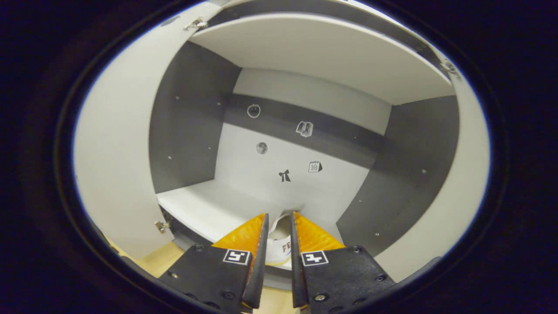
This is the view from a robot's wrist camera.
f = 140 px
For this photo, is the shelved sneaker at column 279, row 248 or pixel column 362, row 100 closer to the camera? the shelved sneaker at column 279, row 248
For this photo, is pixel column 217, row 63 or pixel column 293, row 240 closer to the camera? pixel column 293, row 240
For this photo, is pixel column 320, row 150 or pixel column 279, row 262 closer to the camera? pixel column 279, row 262
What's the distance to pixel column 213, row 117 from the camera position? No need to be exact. 370 mm
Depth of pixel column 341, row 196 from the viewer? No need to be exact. 386 mm
